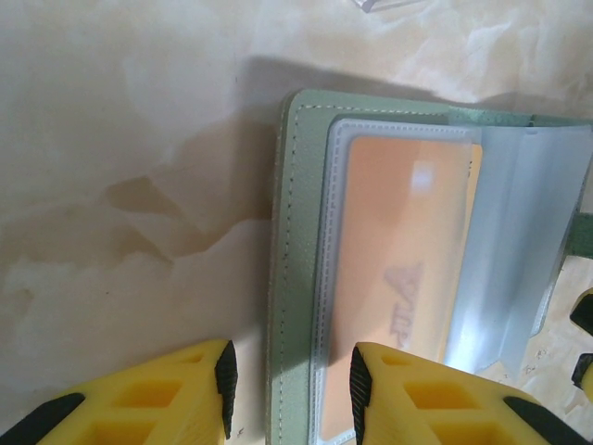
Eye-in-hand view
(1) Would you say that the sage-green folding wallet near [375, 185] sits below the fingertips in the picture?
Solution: no
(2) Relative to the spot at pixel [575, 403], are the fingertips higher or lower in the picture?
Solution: higher
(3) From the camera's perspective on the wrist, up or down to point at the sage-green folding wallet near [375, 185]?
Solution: up
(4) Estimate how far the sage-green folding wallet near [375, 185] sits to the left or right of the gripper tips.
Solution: right by 21 millimeters
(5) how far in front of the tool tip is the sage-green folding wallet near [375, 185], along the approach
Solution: 19 millimeters
